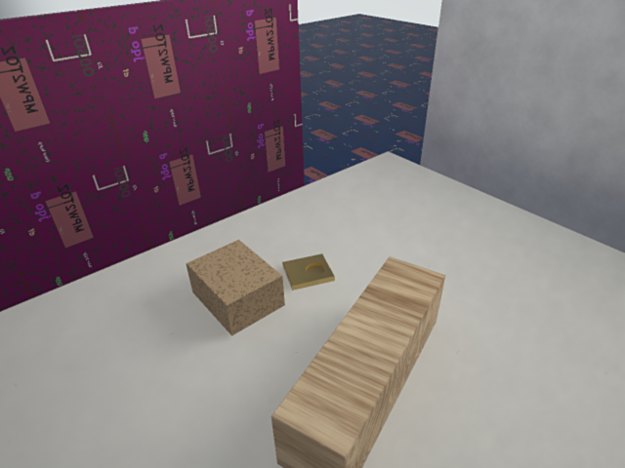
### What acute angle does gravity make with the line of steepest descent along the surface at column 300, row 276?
89 degrees.

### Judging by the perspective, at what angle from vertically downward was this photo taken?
55 degrees.

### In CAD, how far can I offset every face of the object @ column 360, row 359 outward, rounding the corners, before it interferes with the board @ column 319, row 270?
7.6 cm.

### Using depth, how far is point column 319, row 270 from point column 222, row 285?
15.0 cm.

